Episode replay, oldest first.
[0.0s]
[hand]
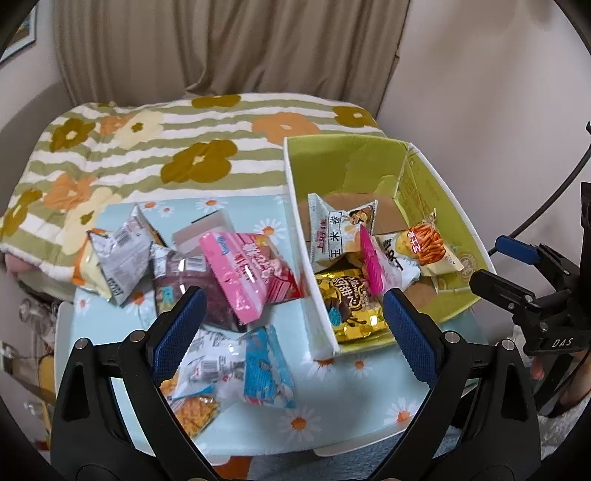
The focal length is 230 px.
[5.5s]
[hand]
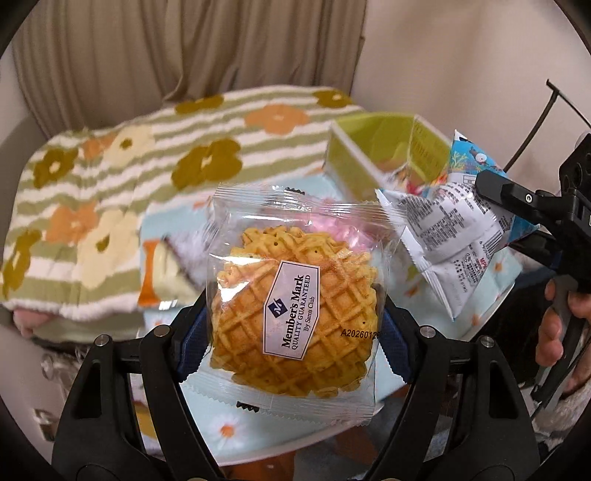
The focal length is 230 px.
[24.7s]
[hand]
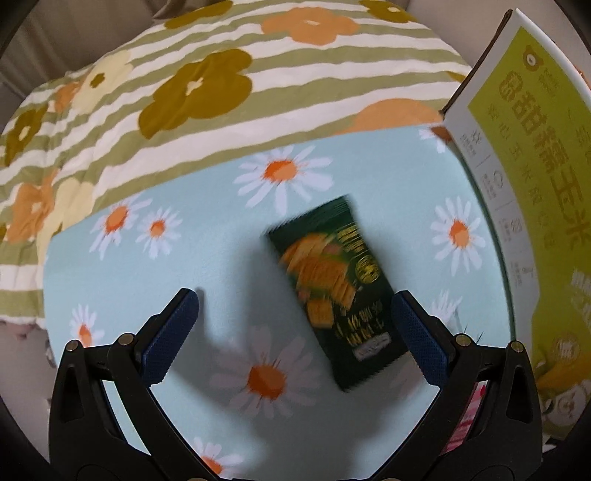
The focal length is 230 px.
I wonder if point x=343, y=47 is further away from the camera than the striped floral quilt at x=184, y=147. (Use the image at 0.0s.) Yes.
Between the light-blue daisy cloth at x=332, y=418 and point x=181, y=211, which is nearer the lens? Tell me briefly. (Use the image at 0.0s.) Going with the light-blue daisy cloth at x=332, y=418.
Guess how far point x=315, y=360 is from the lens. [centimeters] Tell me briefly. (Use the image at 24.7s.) Depth: 10.9 cm.
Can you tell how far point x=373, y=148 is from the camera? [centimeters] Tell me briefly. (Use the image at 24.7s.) I'd estimate 15.3 cm.
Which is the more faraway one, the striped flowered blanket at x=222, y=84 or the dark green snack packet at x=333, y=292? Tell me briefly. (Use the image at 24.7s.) The striped flowered blanket is the farther one.
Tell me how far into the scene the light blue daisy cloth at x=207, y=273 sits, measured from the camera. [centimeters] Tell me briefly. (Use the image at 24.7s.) Roughly 12.1 cm from the viewpoint.
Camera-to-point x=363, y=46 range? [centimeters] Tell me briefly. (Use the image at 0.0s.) Point x=363, y=46 sits about 100.3 cm away.
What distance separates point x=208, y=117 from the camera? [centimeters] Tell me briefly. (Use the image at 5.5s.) Close to 95.8 cm.
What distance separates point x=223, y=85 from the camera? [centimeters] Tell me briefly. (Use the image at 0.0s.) Estimated at 112.9 cm.
